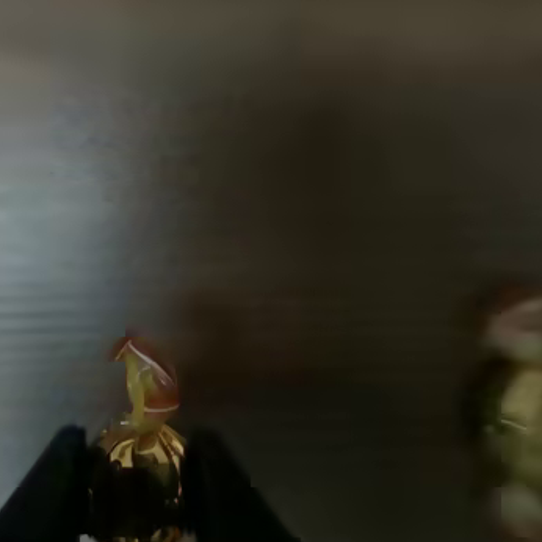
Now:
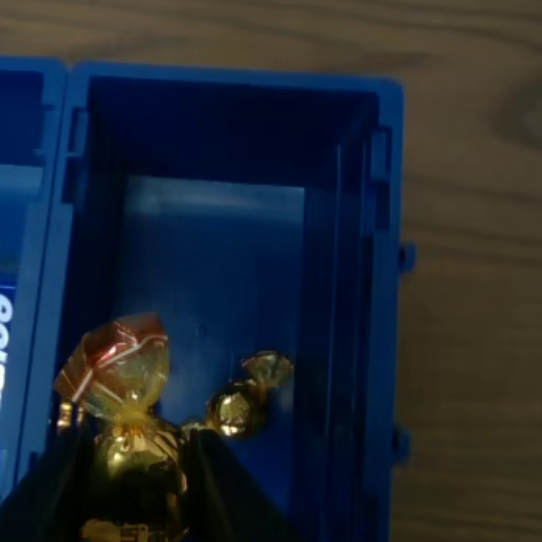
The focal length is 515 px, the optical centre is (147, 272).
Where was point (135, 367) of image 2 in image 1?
moved
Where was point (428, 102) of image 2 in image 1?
out of view
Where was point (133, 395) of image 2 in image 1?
moved
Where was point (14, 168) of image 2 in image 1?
out of view
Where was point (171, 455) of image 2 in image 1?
on the gripper
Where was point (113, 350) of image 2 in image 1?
moved
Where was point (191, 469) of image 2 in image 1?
on the gripper
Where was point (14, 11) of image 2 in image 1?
out of view
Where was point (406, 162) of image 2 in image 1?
out of view
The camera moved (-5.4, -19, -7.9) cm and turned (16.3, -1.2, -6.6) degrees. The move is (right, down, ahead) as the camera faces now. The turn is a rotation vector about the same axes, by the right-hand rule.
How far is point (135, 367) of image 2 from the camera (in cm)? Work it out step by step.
Same point in image 1: it moved, so can't triangulate
Depth by eye ≈ 8.6 cm
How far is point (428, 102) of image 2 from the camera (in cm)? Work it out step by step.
Same point in image 1: out of view, so can't triangulate
Depth by eye ≈ 23.4 cm
